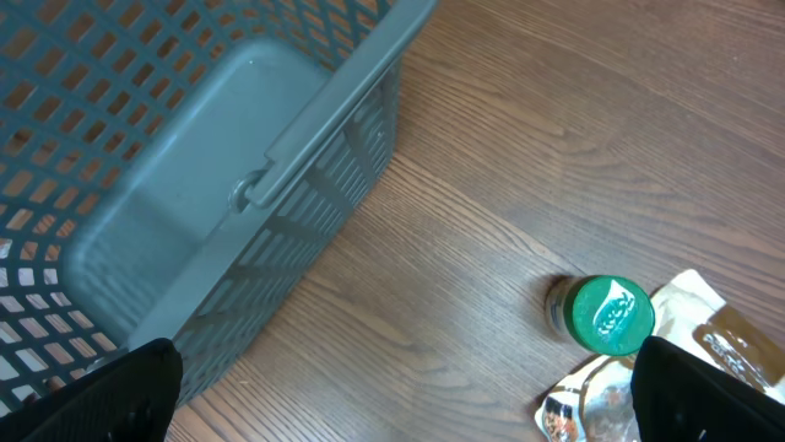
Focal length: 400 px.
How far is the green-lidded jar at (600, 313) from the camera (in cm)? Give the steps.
True size ≈ 6.2 cm
Opposite edges: (600, 275), (600, 352)
Apparent size = 352 - 275 = 77 px
Depth = focal length × true size / apparent size = 400 × 6.2 / 77 = 32.2 cm
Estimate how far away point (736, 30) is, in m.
0.440
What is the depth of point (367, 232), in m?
0.441
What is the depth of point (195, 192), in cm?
43.0
